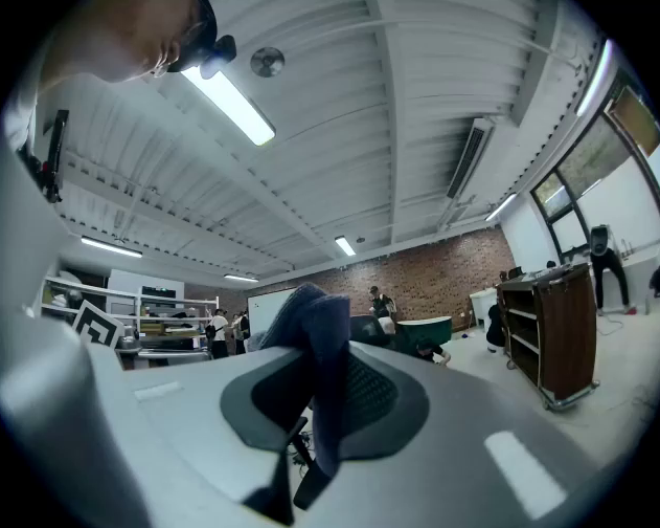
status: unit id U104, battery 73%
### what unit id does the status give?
it's U104

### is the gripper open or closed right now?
closed on some dark blue fabric

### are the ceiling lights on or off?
the ceiling lights are on.

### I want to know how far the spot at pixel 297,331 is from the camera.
9.2 cm

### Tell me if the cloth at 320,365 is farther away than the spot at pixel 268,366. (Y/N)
Y

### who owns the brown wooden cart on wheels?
can't tell from the photo

